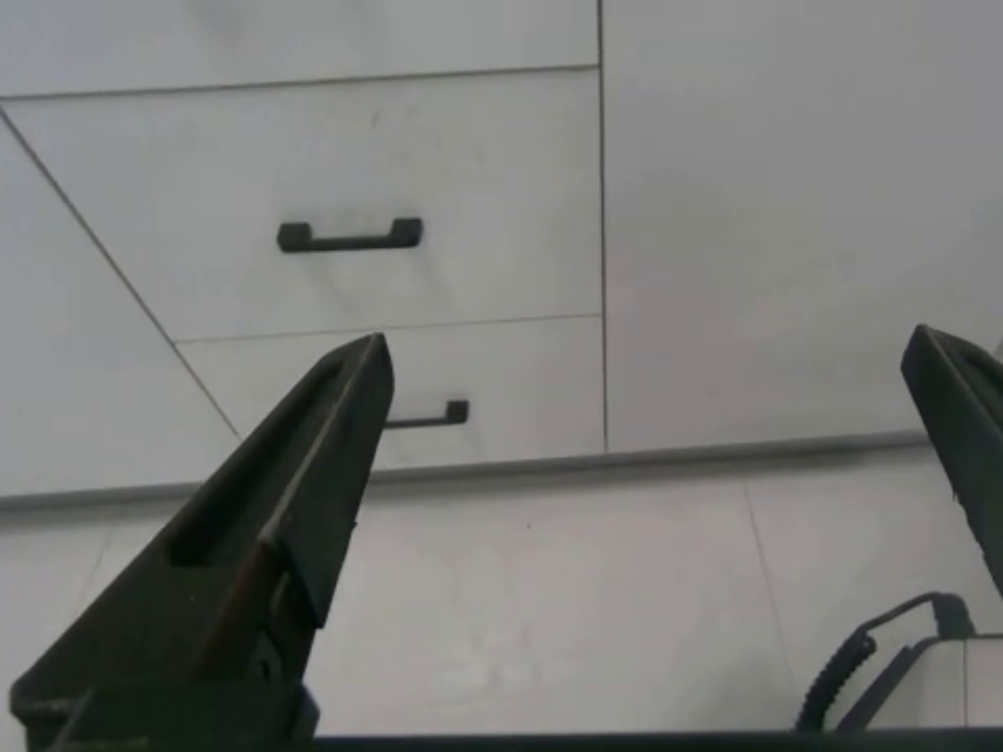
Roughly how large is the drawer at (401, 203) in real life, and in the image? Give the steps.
Physical size ≈ 37.3 cm
Opposite edges: (86, 221), (598, 192)
Size in pixels = √((598 - 86)² + (221 - 192)²) = 513 px
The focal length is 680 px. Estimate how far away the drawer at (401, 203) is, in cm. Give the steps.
Depth = focal length · physical size / size in pixels = 680 · 37.3 / 513 = 49.4 cm
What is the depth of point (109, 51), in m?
0.401
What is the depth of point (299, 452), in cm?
9.7
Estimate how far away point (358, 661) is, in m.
0.736
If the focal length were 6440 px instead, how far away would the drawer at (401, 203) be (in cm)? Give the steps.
Depth = focal length · physical size / size in pixels = 6440 · 37.3 / 513 = 468.2 cm
